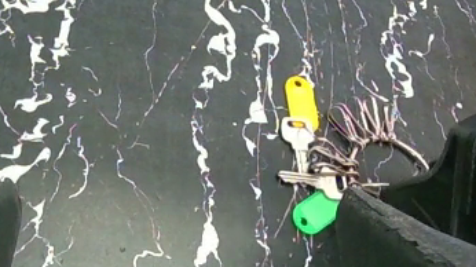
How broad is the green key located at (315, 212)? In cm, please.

Around 2.2 cm, I'd say.

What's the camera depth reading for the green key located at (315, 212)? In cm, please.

About 36.1 cm from the camera.

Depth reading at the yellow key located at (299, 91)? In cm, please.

Depth: 40.9 cm.

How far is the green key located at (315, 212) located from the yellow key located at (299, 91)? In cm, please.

Around 9.7 cm, point to point.

